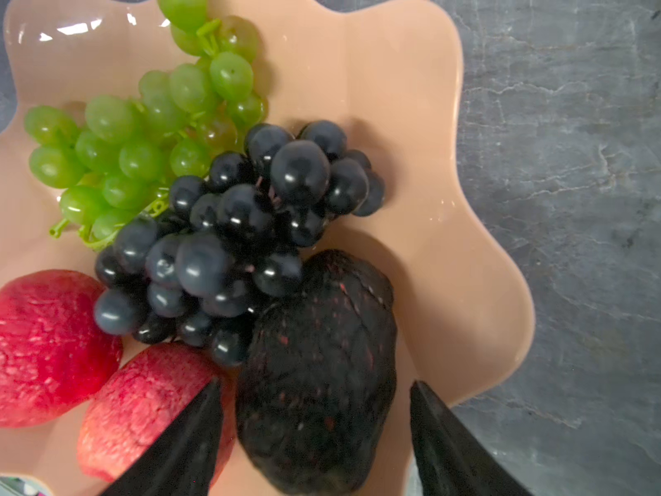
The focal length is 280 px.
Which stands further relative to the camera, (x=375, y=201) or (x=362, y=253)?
(x=362, y=253)

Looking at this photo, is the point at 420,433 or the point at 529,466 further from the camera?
the point at 529,466

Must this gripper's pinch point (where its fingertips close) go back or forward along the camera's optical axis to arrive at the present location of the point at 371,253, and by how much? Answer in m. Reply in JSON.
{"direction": "forward", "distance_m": 0.040}

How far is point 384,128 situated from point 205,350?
0.118 metres

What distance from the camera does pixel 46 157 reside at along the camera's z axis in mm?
115

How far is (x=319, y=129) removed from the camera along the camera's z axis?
0.126 m

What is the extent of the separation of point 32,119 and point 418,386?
7.53 inches

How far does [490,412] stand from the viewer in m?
0.153

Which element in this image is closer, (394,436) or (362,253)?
(394,436)

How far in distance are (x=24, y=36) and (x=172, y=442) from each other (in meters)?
0.177

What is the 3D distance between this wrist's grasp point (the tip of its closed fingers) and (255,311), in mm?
33

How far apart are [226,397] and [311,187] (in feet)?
0.278

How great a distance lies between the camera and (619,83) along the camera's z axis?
6.06 inches

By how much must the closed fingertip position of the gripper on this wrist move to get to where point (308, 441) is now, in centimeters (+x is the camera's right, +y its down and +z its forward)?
(0.1, 0.3, -1.6)

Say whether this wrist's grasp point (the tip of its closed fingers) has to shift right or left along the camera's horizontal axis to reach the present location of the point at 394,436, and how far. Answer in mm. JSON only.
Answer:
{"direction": "right", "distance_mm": 31}

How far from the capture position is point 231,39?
0.381 feet

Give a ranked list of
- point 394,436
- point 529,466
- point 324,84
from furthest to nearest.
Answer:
point 529,466, point 324,84, point 394,436

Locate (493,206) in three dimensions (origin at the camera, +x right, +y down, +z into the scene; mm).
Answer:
(88, -22, 157)

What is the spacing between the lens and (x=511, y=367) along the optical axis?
0.088m

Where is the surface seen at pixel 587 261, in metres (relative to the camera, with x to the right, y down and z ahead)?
(0.131, 0.006, 0.152)

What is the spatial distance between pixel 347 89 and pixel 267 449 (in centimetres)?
13.3

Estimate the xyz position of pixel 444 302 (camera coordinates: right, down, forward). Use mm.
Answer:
(42, 19, 107)

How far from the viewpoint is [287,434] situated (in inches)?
3.16

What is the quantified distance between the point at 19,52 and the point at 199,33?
9.1 cm

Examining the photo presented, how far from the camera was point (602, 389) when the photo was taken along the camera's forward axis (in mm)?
149

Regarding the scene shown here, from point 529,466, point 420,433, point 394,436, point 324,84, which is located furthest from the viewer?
point 529,466

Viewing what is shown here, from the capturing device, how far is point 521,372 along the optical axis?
15.2cm
